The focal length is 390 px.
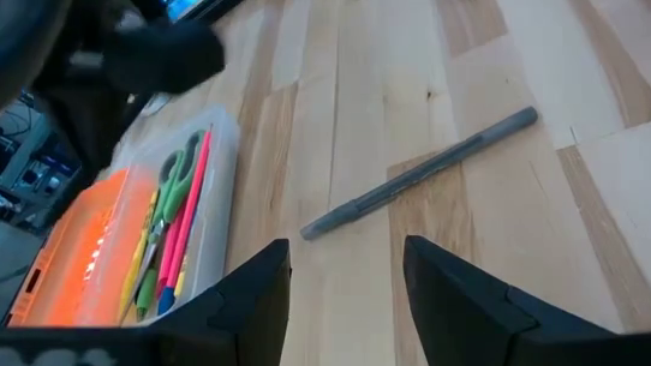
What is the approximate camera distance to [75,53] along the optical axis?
0.20 meters

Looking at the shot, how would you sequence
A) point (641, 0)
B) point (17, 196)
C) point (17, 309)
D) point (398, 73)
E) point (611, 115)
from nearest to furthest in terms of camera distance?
1. point (611, 115)
2. point (641, 0)
3. point (398, 73)
4. point (17, 309)
5. point (17, 196)

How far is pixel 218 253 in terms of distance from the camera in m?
0.28

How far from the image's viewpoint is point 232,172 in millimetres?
344

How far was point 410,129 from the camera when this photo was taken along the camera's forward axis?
0.26m

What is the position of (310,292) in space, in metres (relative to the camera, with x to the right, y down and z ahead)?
(-0.009, 0.066, 0.232)

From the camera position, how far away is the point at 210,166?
31.8 centimetres

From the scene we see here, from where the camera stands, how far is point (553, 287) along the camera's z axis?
161 millimetres

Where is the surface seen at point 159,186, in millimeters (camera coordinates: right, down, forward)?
(-174, 4, 400)

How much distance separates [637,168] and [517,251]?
0.196 ft

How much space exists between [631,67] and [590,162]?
0.06 metres

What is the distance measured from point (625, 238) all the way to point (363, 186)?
0.14 metres

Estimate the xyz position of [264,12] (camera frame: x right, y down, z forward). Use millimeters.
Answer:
(-85, -239, 544)

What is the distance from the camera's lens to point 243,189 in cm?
33.4

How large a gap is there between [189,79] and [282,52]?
261 mm

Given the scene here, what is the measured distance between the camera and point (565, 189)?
0.18 metres

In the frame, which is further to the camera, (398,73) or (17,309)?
(17,309)

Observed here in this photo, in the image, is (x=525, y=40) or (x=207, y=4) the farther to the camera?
(x=207, y=4)

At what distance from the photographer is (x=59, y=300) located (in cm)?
40.5

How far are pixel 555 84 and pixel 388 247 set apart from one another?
0.13 metres

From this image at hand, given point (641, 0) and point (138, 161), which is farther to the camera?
point (138, 161)

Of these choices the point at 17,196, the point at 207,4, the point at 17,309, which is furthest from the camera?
the point at 17,196

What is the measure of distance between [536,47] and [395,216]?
0.13 m
